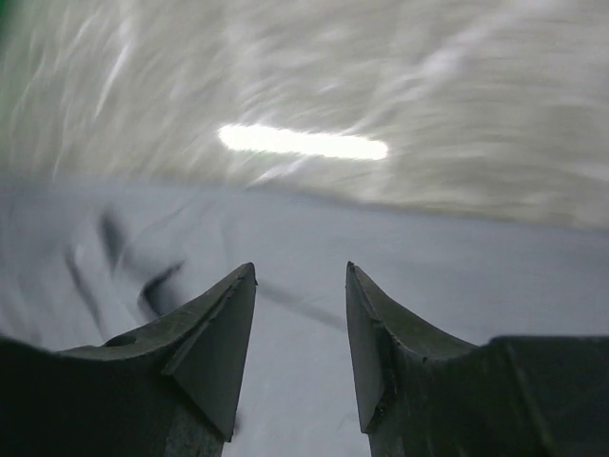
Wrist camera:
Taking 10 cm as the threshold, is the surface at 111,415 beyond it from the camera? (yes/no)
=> no
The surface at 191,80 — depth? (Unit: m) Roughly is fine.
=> roughly 0.30 m
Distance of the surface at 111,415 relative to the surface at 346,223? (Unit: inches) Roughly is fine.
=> roughly 9 in
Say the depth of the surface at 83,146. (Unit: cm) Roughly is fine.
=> roughly 36 cm
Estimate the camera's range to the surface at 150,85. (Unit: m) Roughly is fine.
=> roughly 0.32 m
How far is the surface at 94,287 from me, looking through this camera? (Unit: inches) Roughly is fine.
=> roughly 15 in
